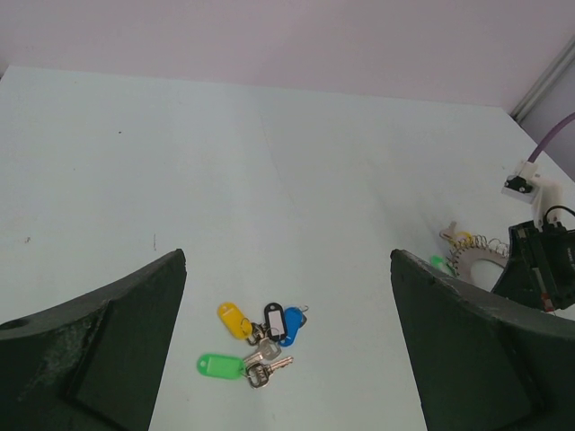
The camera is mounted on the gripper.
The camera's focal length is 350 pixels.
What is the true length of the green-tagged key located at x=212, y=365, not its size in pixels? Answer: About 4.9 cm
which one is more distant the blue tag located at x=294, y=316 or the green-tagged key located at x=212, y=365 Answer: The blue tag
